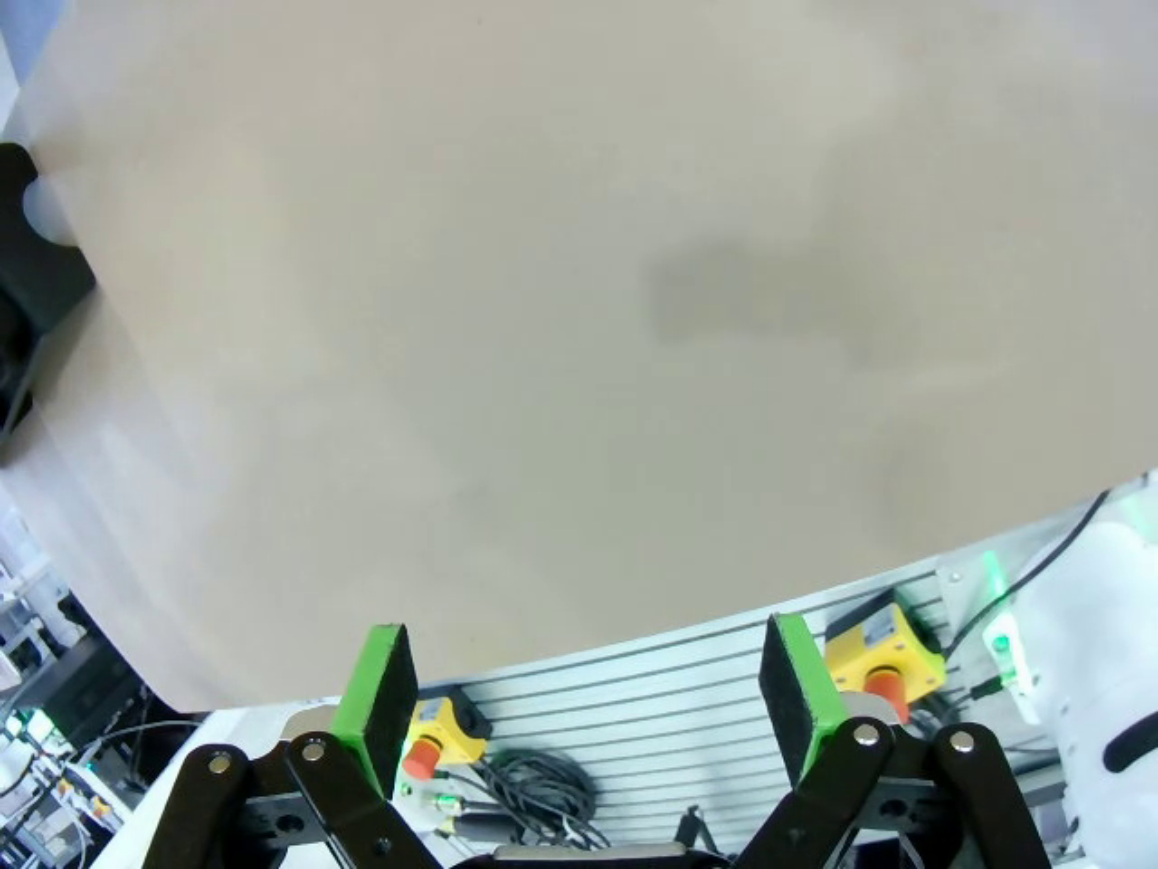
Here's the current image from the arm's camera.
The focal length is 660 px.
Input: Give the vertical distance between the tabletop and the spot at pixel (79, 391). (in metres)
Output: 0.000m.
